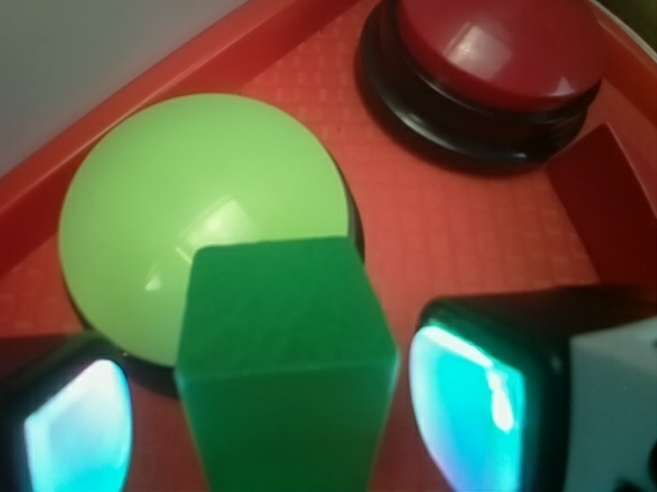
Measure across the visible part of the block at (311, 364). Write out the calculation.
True size ≈ 3.0 cm
Endpoints: (177, 364), (399, 364)
Apparent size = 399 − 177 = 222 px
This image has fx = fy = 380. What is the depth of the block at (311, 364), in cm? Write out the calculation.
Depth = focal length × true size ÷ apparent size = 380 × 3.0 ÷ 222 = 5.1 cm
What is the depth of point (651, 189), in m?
0.101
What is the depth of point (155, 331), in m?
0.084
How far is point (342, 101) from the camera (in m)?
0.145
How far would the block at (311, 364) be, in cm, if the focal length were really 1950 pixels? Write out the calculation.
Depth = focal length × true size ÷ apparent size = 1950 × 3.0 ÷ 222 = 26.4 cm
